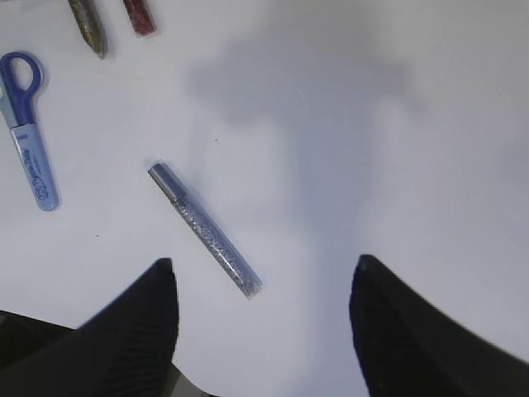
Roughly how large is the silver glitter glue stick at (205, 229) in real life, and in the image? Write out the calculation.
Real size ~ 12.9 cm
Edges: (154, 165), (256, 292)
Apparent size = sqrt((256 - 154)**2 + (292 - 165)**2) = 163 px
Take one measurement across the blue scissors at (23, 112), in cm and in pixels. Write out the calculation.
Real size ~ 11.1 cm
Edges: (15, 52), (35, 197)
Apparent size = sqrt((35 - 15)**2 + (197 - 52)**2) = 146 px
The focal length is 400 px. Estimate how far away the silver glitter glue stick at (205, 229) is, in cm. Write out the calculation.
Distance from the camera = focal length * real size / apparent size = 400 * 12.9 / 163 = 31.7 cm
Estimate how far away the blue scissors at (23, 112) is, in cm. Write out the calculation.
Distance from the camera = focal length * real size / apparent size = 400 * 11.1 / 146 = 30.4 cm
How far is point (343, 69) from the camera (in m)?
0.319
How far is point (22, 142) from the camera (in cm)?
31.3
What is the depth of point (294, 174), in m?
0.326
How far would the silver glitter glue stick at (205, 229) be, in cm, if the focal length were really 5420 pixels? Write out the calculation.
Distance from the camera = focal length * real size / apparent size = 5420 * 12.9 / 163 = 428.9 cm
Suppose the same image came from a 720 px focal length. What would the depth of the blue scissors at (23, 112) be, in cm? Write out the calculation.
Distance from the camera = focal length * real size / apparent size = 720 * 11.1 / 146 = 54.7 cm
